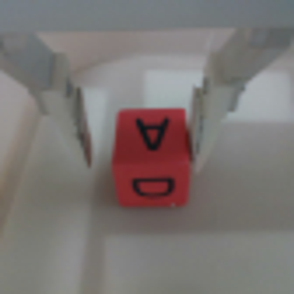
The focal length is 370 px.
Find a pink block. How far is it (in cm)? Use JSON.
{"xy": [155, 159], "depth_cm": 16.6}
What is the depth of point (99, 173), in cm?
20.4
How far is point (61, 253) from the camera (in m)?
0.174
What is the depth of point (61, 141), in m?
0.219
